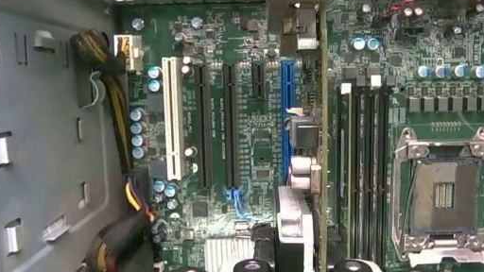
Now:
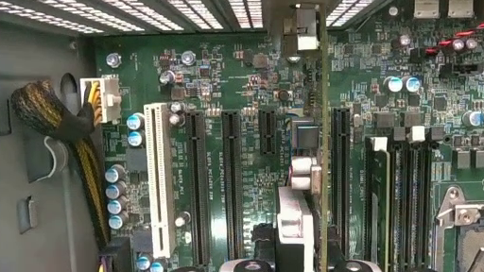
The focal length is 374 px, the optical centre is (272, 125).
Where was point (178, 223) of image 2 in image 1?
[187, 153]
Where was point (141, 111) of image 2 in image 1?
[159, 64]
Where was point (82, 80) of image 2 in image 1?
[115, 36]
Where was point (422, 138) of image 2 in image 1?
[379, 84]
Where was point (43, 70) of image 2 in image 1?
[89, 25]
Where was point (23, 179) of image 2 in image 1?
[74, 105]
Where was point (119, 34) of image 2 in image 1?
[143, 3]
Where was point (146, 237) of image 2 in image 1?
[162, 167]
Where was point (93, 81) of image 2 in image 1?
[123, 37]
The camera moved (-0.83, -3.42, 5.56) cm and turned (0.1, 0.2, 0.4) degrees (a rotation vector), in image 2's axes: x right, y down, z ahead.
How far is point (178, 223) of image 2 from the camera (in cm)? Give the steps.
Match in image 1: (187, 153)
Lens distortion: small
With the camera's turn undone = (187, 153) rotated by (-0.1, -0.2, -0.4) degrees = (186, 154)
Disparity in y = 154 - 223 = -69 px
Pixels from centre = 154 - 125 = 29 px
Depth = (focal length × move down - pixels from centre × move ahead) / disparity = (374 × (-3.42) - 29 × 5.56) / (-69) = (-1279.08 - 161.24) / (-69) = -1440.32 / (-69) = 20.9 cm
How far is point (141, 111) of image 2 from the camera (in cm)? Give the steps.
Match in image 1: (159, 64)
Lens distortion: small
With the camera's turn undone = (159, 64) rotated by (-0.1, -0.2, -0.4) degrees = (157, 65)
Disparity in y = 65 - 111 = -46 px
Pixels from centre = 65 - 125 = -60 px
Depth = (focal length × move down - pixels from centre × move ahead) / disparity = (374 × (-3.42) - (-60) × 5.56) / (-46) = (-1279.08 - (-333.6)) / (-46) = -945.48 / (-46) = 20.6 cm
